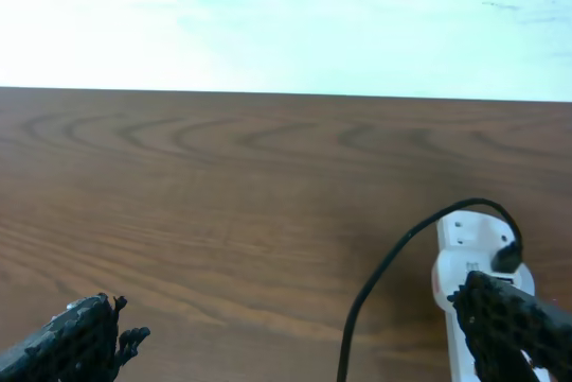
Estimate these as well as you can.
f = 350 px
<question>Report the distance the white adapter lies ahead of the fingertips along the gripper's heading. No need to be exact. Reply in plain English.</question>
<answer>To be level with the white adapter, the gripper must still advance 211 mm.</answer>
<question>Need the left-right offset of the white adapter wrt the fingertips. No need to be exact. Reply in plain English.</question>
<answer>The left/right gap between the gripper fingers and the white adapter measures 190 mm right.</answer>
